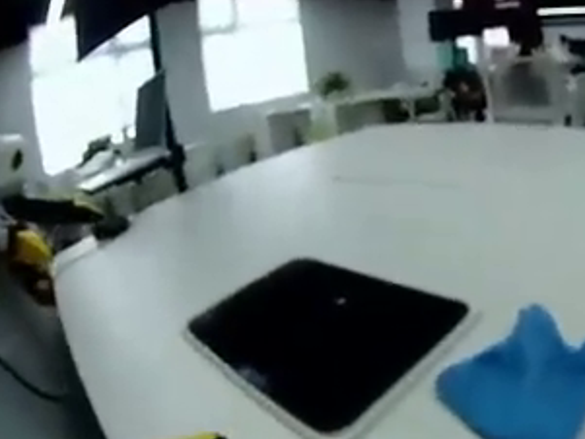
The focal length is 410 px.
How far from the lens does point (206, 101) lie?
529.5 cm

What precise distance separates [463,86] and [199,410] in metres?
4.497

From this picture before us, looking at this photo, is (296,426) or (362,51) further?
(362,51)

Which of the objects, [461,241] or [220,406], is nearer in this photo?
[220,406]

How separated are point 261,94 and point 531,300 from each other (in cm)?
571.7

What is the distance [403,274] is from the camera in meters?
0.380

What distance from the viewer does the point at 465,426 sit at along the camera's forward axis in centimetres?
19.4

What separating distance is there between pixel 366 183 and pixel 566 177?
0.345 meters

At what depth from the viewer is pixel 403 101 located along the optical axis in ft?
15.193

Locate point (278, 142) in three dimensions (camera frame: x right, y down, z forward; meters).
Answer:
(-0.212, -0.988, 5.345)

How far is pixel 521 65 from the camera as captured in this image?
6.451 feet

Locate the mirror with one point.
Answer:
(329, 338)

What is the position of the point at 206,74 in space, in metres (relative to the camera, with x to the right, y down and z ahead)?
(-1.262, -1.894, 5.232)

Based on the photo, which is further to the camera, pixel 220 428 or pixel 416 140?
pixel 416 140

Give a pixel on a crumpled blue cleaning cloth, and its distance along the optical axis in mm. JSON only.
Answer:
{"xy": [527, 387], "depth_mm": 190}

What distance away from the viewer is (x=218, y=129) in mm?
5392

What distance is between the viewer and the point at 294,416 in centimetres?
23.9

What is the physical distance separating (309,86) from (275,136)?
126.8cm

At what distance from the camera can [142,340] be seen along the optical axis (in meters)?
0.398
